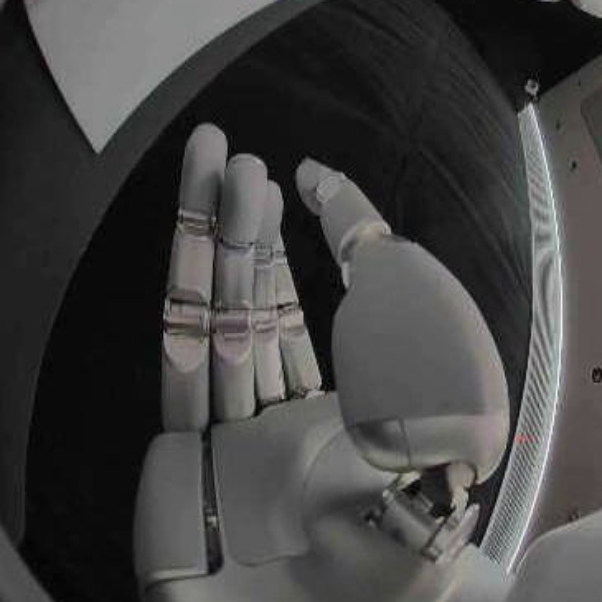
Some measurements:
the spot at (203, 61) distance from lens: 6.4 in.
the spot at (202, 75) vs the spot at (155, 66) nearer: The spot at (155, 66).
the spot at (159, 131) distance from lens: 6.9 in.
